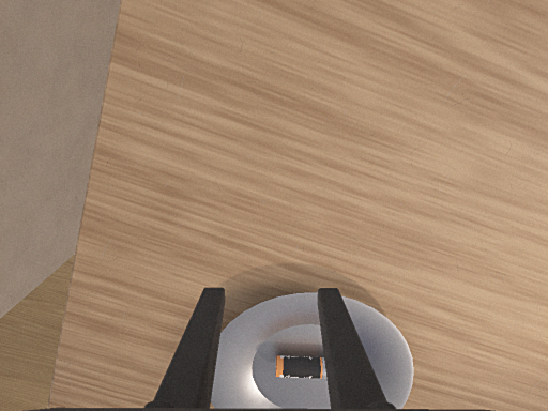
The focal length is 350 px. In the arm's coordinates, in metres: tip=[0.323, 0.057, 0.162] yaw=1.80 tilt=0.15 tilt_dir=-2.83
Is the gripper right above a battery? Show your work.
Battery: at (300, 367)
Going straight down, the gripper lands at: (274, 182)
Offset right in the picture ≈ 0.019 m
Offset up in the picture ≈ -0.133 m
Picture right, in the arm's axes = (cos(yaw), sin(yaw)) = (cos(1.80), sin(1.80)) = (-0.227, 0.974)
Picture up, in the arm's axes = (-sin(yaw), cos(yaw)) = (-0.974, -0.227)
Move = offset right × picture right + offset up × picture up = 0.019 × (-0.227, 0.974) + (-0.133) × (-0.974, -0.227) = (0.125, 0.049) m
Target = tip + move = (0.323, 0.057) + (0.125, 0.049) = (0.448, 0.106) m
Length of the move = √(0.125² + 0.049²) = 0.134 m
Lined up (within 0.02 m)? 0.134 ≥ 0.02, so no
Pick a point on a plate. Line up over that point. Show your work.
Plate: at (301, 337)
Going straight down, the gripper lands at: (274, 182)
Offset right in the picture ≈ 0.021 m
Offset up in the picture ≈ -0.118 m
Picture right, in the arm's axes = (cos(yaw), sin(yaw)) = (cos(1.80), sin(1.80)) = (-0.227, 0.974)
Picture up, in the arm's axes = (-sin(yaw), cos(yaw)) = (-0.974, -0.227)
Move = offset right × picture right + offset up × picture up = 0.021 × (-0.227, 0.974) + (-0.118) × (-0.974, -0.227) = (0.110, 0.047) m
Target = tip + move = (0.323, 0.057) + (0.110, 0.047) = (0.433, 0.104) m
Length of the move = √(0.110² + 0.047²) = 0.120 m
Lined up to begin with (within 0.02 m)? 0.120 ≥ 0.02, so no
